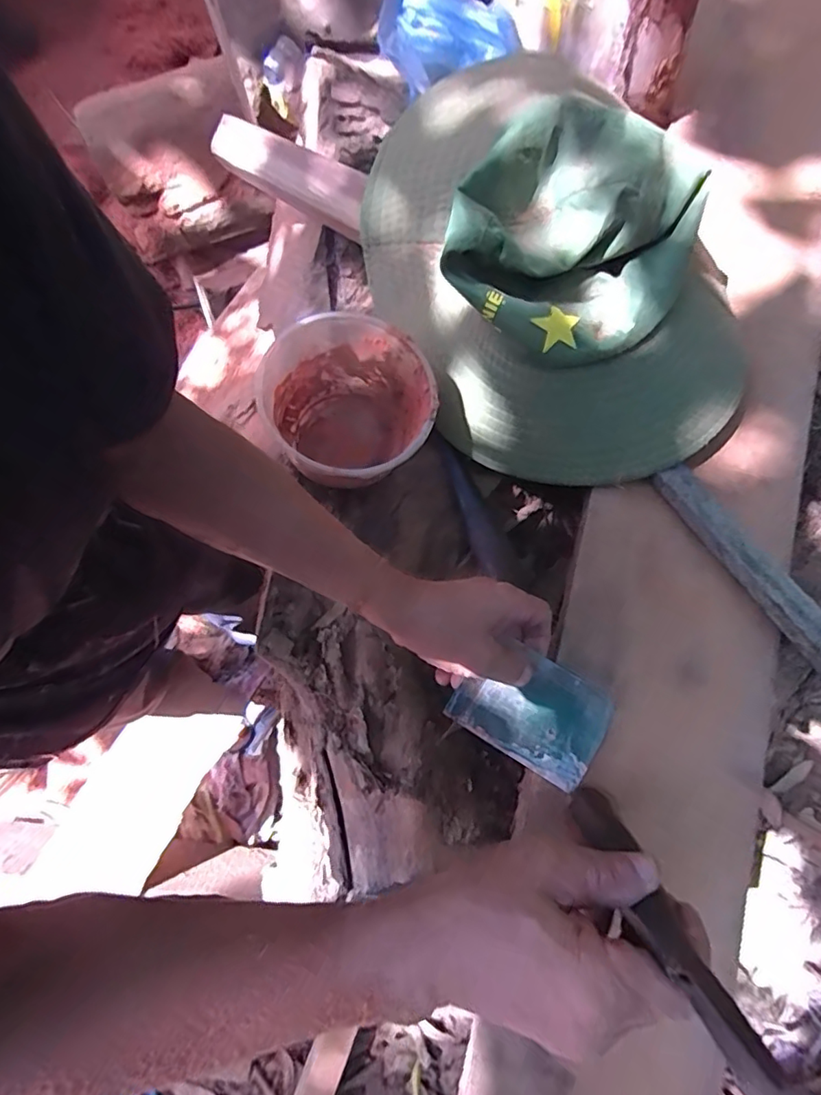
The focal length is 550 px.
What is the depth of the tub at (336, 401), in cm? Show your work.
Opposite edges: (256, 399), (438, 399)
Physical size: about 15.6 cm
Size in pixels = 438 - 256 = 182 px
Distance from the camera = focal length * physical size / size in pixels = 550 * 15.6 / 182 = 47.1 cm
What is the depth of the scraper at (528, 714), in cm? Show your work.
Opposite edges: (462, 680), (592, 761)
Physical size: about 11.6 cm
Size in pixels = sqrt((592 - 462)^2 + (761 - 680)^2) = 153 px
Distance from the camera = focal length * physical size / size in pixels = 550 * 11.6 / 153 = 41.7 cm
